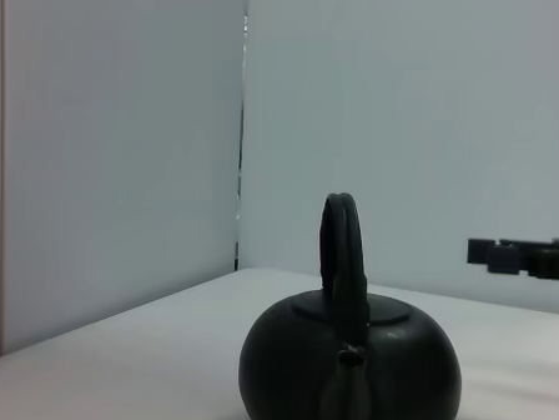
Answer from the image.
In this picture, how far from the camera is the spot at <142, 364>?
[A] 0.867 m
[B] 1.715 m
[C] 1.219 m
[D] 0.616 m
[D]
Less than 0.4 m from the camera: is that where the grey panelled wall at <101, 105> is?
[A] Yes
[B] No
[B]
